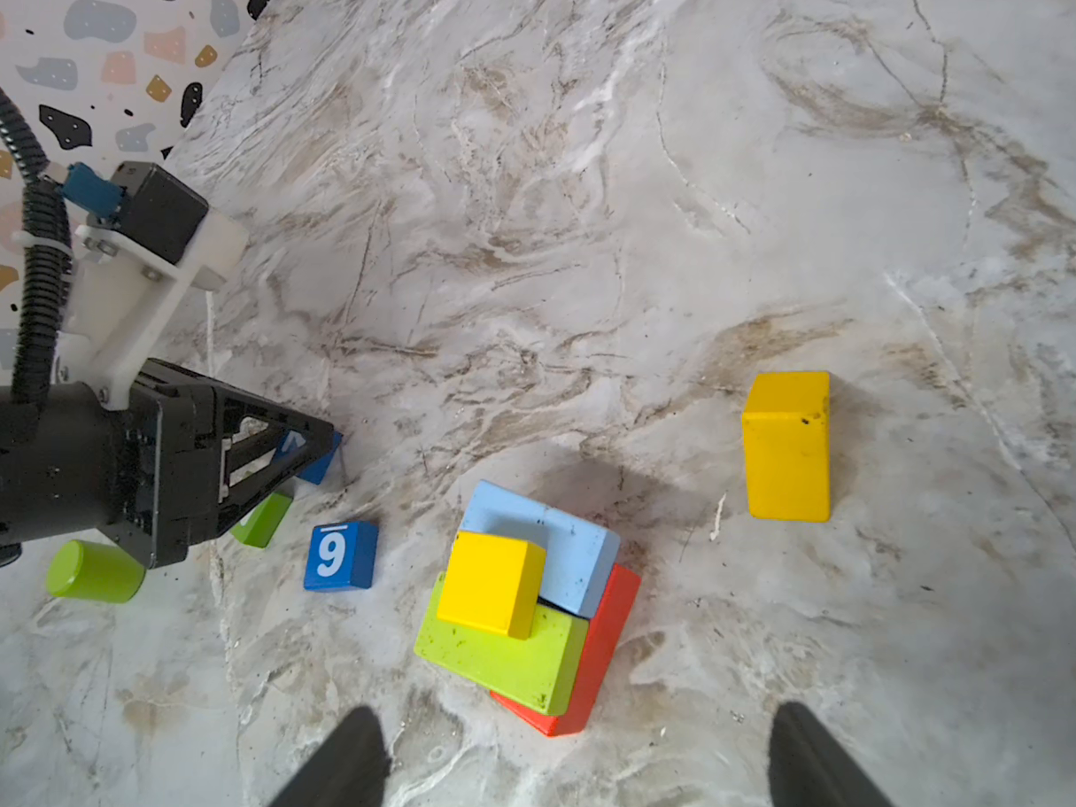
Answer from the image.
Query: Say right or left: which way should the yellow block located at column 787, row 446 move to be centred horizontally in this photo?
Result: left
Query: Is the lime cylinder closer to the camera than the wood block tower? Answer closer if so, farther if not.
Result: farther
Query: Pick the wood block tower as your reference: is the yellow block located at column 787, row 446 to the left or to the right in the frame?
Result: right
